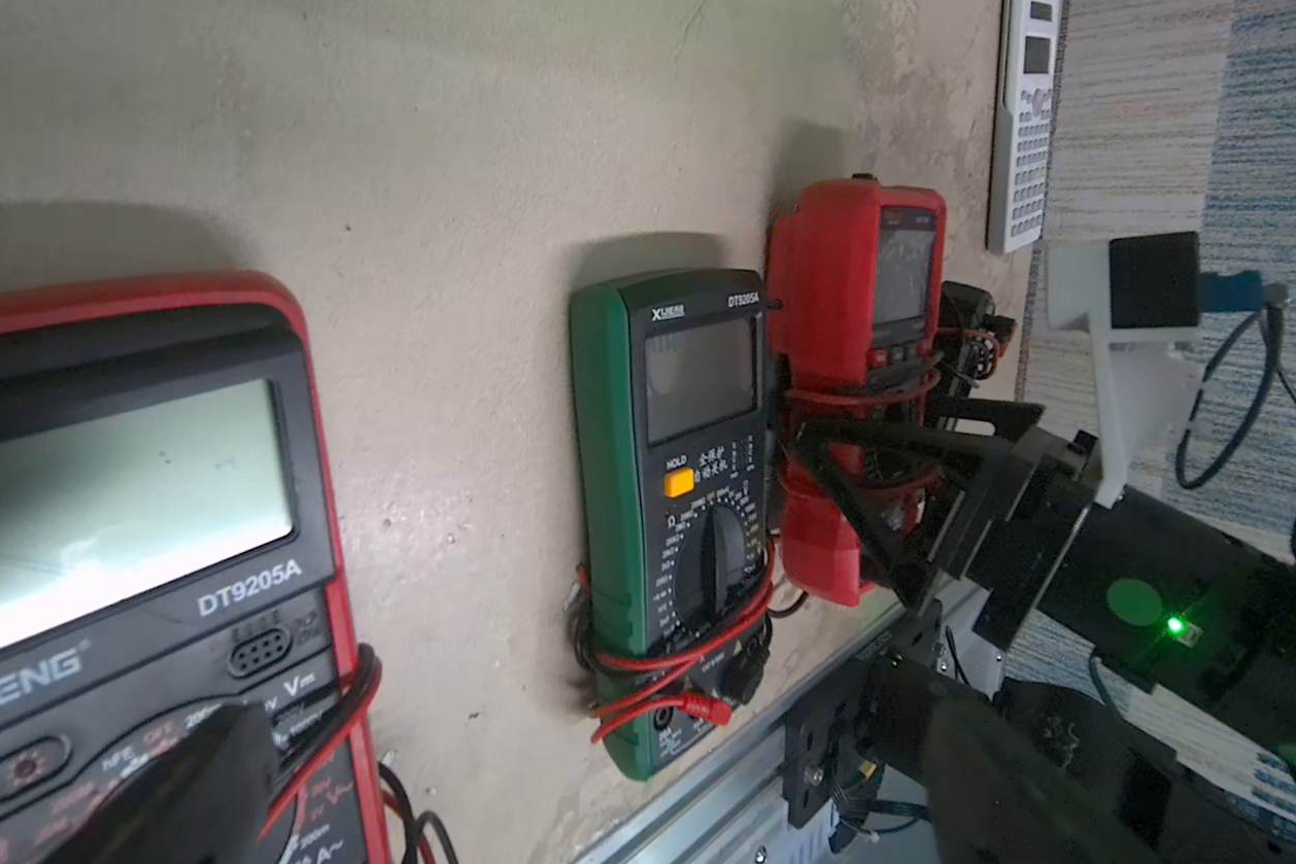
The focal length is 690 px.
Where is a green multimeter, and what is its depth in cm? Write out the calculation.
Pixel: (673, 379)
Opposite edges: (664, 272), (690, 645)
Size in the image = sqrt((690 - 664)^2 + (645 - 272)^2) = 374 px
Actual size ≈ 12.7 cm
Distance = focal length * actual size / size in the image = 690 * 12.7 / 374 = 23.4 cm
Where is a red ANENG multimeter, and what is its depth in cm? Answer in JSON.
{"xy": [28, 486], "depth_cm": 11.5}
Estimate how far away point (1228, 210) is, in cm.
53.0
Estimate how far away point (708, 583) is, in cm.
25.7
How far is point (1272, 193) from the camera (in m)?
0.51
